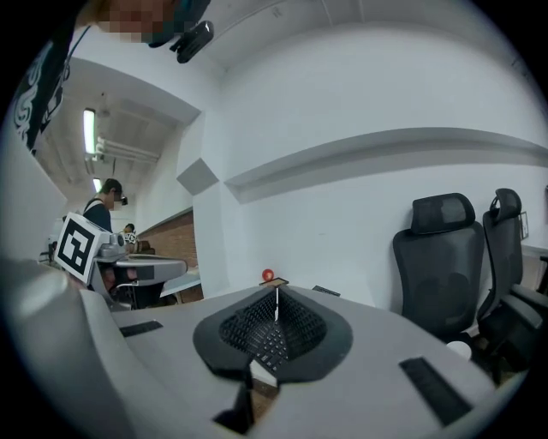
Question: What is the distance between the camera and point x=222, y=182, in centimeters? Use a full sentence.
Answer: Point x=222, y=182 sits 91 cm from the camera.

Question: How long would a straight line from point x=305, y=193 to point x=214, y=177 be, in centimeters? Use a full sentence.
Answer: Between point x=305, y=193 and point x=214, y=177, the distance is 65 cm.

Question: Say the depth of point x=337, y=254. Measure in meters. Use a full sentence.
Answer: The camera sees point x=337, y=254 at a depth of 0.68 m.

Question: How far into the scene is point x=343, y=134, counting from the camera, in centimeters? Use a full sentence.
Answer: Seen from the camera, point x=343, y=134 lies at a depth of 52 cm.

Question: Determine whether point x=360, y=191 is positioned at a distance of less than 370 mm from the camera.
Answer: nope

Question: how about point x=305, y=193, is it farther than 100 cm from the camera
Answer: nope

